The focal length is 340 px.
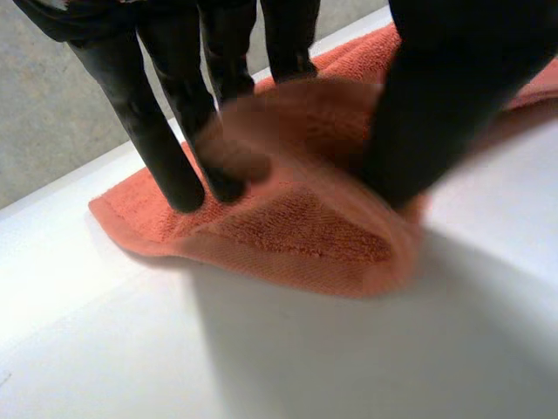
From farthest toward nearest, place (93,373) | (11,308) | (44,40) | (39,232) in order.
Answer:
1. (44,40)
2. (39,232)
3. (11,308)
4. (93,373)

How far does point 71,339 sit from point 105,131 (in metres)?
0.57

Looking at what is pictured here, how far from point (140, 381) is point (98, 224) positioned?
19.2cm

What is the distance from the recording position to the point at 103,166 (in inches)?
20.99

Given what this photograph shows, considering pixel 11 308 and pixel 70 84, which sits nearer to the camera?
pixel 11 308

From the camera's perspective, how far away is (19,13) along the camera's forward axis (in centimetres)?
53.8

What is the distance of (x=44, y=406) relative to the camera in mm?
135

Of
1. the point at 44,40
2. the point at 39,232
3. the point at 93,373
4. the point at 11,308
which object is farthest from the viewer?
the point at 44,40

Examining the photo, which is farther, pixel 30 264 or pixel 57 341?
pixel 30 264

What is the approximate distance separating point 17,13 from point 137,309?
625 millimetres

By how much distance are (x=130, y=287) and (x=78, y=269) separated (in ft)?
0.24

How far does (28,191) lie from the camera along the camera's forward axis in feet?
2.06

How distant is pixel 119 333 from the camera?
5.98 inches

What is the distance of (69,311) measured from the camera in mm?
185

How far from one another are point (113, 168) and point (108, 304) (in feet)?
1.17

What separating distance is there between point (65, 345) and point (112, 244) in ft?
0.28

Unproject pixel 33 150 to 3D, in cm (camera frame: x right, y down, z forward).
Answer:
(-44.3, -11.1, 61.0)

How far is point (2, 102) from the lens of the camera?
1.869 ft

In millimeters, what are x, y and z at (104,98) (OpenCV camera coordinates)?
(-320, -208, 618)

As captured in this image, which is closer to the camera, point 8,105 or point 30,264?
point 30,264

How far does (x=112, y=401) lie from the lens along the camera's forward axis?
123 mm

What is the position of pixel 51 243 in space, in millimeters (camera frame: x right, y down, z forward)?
(-203, 27, 301)

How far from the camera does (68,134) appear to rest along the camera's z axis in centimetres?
61.9
